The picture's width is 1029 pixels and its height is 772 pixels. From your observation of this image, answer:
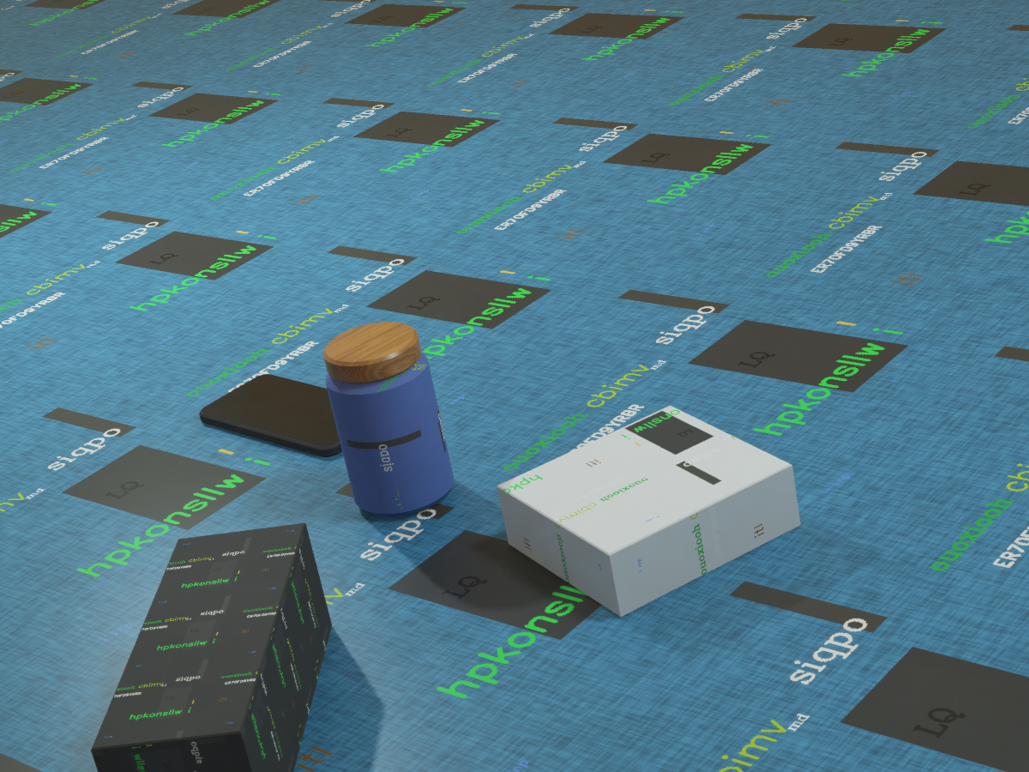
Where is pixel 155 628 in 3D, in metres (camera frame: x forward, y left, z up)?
(1.074, 0.189, -0.127)

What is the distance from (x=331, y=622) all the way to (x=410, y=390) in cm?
15.5

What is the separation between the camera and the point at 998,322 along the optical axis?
54.28 inches

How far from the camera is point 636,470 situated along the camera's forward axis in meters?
1.20

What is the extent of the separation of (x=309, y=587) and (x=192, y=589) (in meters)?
0.07

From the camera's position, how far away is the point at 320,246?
5.725 ft

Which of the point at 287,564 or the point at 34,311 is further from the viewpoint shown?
the point at 34,311

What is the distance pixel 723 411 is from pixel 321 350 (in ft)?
1.16

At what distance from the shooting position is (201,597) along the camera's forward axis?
109.5cm

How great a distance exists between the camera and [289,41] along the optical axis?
2372mm

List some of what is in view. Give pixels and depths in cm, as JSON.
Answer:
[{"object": "box", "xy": [648, 508], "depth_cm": 115.3}, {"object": "phone", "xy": [279, 414], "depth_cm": 143.4}]

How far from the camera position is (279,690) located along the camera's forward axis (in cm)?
105.1

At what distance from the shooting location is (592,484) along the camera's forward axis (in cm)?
119.0

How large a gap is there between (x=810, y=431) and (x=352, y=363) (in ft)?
0.96

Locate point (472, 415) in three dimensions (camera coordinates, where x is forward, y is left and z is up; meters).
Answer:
(1.396, 0.029, -0.020)

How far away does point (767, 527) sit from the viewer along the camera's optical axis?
46.16 inches

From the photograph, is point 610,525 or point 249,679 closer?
point 249,679

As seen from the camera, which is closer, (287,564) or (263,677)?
(263,677)
